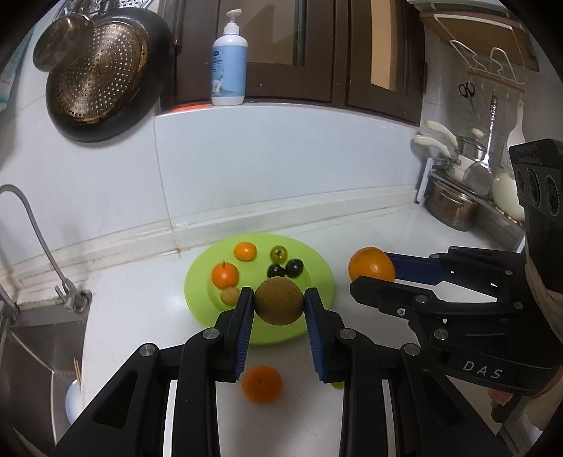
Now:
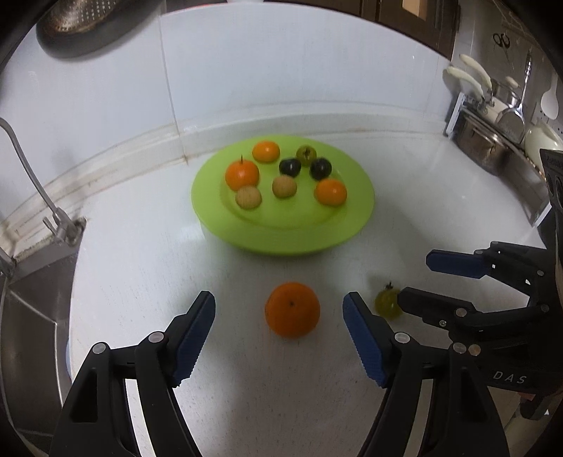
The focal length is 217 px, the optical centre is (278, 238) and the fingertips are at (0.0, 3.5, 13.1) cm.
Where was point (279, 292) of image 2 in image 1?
[252, 373]
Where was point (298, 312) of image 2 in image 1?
[264, 386]
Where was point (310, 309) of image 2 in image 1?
[274, 385]
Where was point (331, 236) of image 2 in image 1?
[298, 327]
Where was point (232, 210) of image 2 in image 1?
[217, 305]
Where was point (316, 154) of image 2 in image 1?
[287, 253]
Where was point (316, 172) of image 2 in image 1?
[290, 270]
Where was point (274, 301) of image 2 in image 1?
[248, 378]
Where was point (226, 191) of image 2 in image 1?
[212, 288]
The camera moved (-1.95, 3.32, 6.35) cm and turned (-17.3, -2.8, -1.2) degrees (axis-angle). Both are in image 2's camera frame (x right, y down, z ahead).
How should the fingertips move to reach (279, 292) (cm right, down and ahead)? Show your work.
Match in image 1: (252, 373)
Lens distortion: too large to triangulate
Depth by eye ≈ 14.9 cm
Right of the camera = (x − centre x) × depth / focal length = (279 − 278) × 14.9 / 217 = 0.1 cm
Down from the camera = (y − centre y) × depth / focal length = (292 − 238) × 14.9 / 217 = 3.7 cm
From the fingertips = (right, down, depth) − fingertips = (0.1, 3.7, 14.9) − (0.0, 3.5, 13.1) = (0.1, 0.2, 1.8) cm
Between the fingers? no
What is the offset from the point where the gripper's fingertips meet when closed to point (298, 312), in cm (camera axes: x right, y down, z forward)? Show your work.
Match in image 1: (264, 386)
Lens distortion: too large to triangulate
Depth by eye ≈ 13.9 cm
Right of the camera ≈ 1.3 cm
Down from the camera ≈ 4.9 cm
From the fingertips = (right, down, depth) − fingertips = (1.3, 4.9, 13.9) − (0.0, 3.5, 13.1) = (1.3, 1.4, 0.8) cm
Between the fingers? maybe
